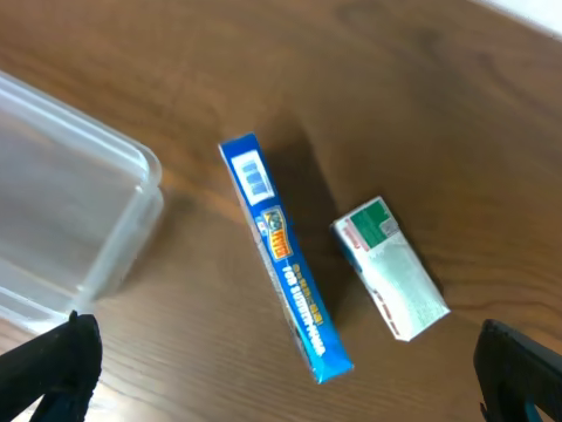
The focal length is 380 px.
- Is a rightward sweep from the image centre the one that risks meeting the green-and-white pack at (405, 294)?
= yes
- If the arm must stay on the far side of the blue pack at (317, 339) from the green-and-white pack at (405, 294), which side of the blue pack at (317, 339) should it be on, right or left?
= left
